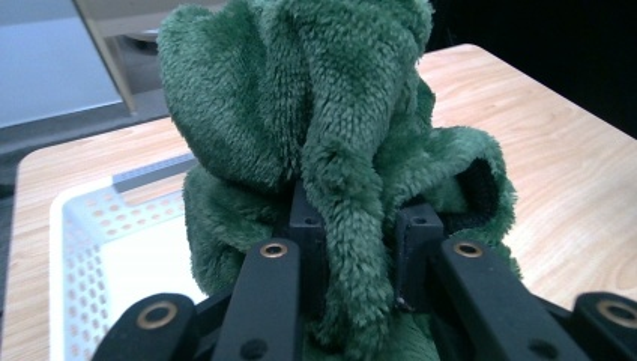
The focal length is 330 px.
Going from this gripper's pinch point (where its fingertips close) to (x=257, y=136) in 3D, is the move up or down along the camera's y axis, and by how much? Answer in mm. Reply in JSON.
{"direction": "up", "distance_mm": 19}

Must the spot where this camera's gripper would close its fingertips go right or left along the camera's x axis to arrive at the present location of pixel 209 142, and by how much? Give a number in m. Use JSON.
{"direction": "left", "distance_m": 0.039}

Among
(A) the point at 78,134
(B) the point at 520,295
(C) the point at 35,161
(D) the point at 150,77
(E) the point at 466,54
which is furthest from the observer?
(D) the point at 150,77

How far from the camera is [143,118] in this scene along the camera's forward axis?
1.322 metres

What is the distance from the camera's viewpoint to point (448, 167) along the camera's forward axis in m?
0.081

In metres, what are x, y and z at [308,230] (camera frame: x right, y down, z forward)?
(-0.002, 0.012, 0.075)

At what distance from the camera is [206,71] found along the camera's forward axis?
0.271ft

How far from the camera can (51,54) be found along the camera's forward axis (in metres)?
1.097

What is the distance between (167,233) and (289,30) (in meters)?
0.317

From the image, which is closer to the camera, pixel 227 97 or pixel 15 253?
pixel 227 97

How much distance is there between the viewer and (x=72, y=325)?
224 millimetres

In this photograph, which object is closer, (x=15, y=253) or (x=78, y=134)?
(x=15, y=253)

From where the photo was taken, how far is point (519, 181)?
421 mm

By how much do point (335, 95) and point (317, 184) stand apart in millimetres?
21

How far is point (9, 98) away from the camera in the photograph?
1.125 meters

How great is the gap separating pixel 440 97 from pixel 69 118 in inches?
54.58

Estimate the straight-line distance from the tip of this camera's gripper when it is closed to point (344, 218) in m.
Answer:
0.039

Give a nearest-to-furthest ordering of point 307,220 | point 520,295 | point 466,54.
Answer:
point 520,295, point 307,220, point 466,54

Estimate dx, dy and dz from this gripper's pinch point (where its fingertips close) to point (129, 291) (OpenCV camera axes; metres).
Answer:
(-0.184, 0.094, 0.185)

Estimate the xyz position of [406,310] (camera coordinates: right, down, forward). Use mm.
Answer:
(21, 32, 79)

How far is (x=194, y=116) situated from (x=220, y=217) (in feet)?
0.095

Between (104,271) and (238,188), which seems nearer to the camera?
(238,188)

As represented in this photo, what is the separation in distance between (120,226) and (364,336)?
1.076ft

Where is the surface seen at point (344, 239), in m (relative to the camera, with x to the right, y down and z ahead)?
(0.006, 0.013, 0.073)

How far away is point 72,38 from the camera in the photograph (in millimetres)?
1091

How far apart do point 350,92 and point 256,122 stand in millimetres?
27

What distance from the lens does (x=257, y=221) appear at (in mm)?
96
